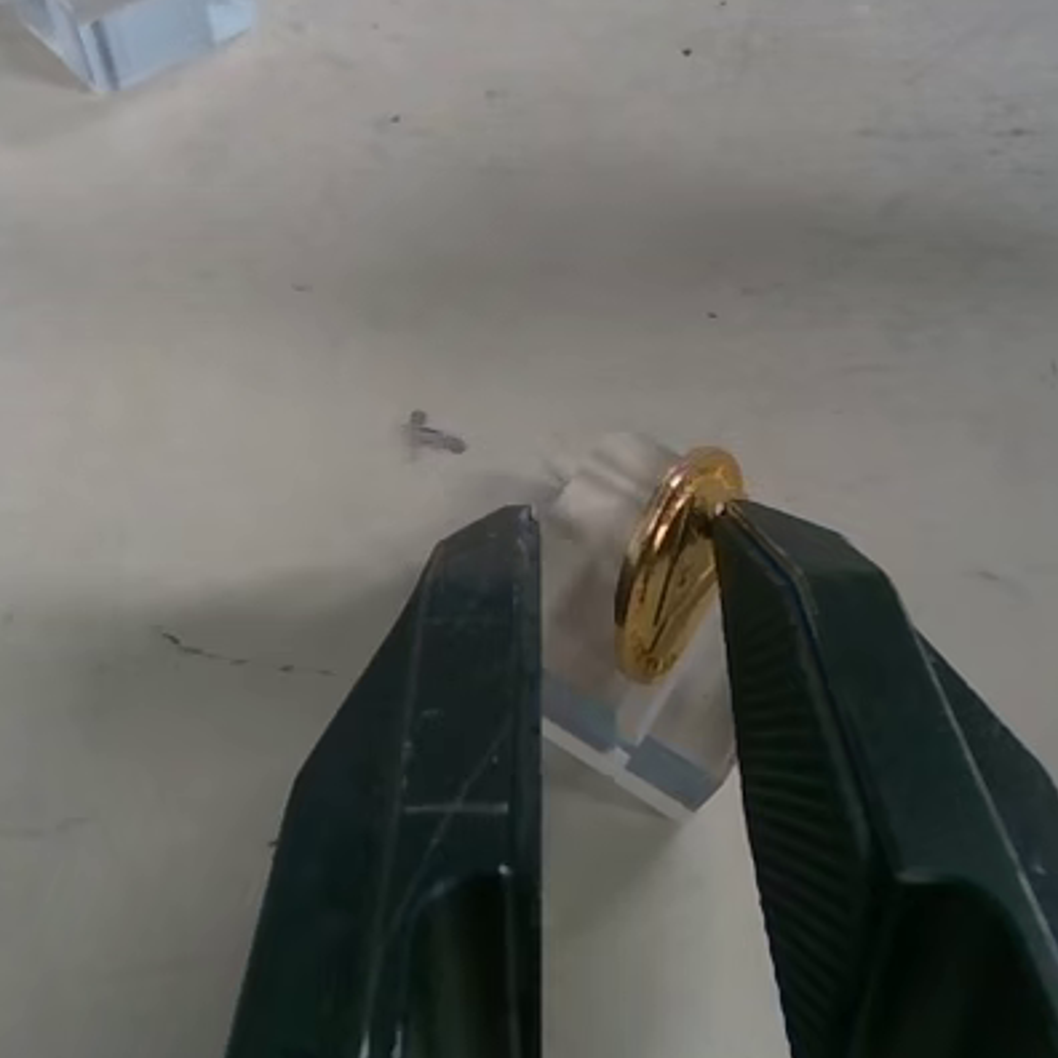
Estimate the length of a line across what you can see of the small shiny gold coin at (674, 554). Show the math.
Actual span ~ 2.4 cm
Edge pixels: (633, 680), (710, 447)
Span in pixels = sqrt((710 - 633)**2 + (680 - 447)**2) = 245 px
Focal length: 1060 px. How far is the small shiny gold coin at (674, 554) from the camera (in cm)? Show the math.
Distance from the camera = focal length * actual span / span in pixels = 1060 * 2.4 / 245 = 10.4 cm
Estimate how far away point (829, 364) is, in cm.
14.6
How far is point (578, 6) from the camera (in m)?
0.18
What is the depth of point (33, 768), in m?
0.11
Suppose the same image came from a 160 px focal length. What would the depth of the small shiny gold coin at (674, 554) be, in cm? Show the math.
Distance from the camera = focal length * actual span / span in pixels = 160 * 2.4 / 245 = 1.6 cm
